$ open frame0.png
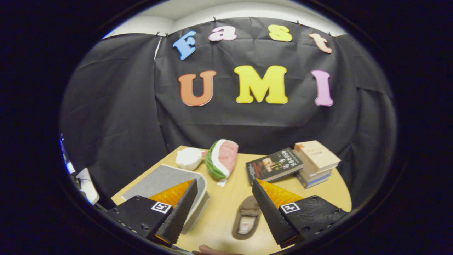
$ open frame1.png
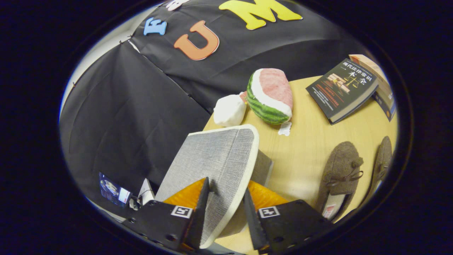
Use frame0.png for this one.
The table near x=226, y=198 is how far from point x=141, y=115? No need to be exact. They're about 100 centimeters apart.
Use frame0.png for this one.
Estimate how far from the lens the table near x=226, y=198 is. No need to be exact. 38 centimeters from the camera.
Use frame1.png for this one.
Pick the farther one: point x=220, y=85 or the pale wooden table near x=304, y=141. Probably point x=220, y=85.
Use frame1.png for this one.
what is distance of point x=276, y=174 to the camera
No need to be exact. It's 24 centimeters away.
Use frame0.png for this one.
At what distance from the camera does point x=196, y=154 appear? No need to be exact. 60 centimeters or so.
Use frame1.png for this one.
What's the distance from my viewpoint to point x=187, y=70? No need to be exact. The camera is 71 centimeters from point x=187, y=70.
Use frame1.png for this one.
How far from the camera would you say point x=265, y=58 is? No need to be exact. About 47 centimeters from the camera.
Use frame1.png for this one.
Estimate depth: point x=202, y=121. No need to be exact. I'd say 104 centimeters.
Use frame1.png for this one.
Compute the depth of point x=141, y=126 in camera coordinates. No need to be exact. Point x=141, y=126 sits about 71 centimeters away.
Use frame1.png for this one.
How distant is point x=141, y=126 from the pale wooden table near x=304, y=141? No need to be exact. Straight line: 102 centimeters.
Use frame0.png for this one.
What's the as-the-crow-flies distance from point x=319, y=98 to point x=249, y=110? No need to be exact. About 55 centimeters, straight-line.
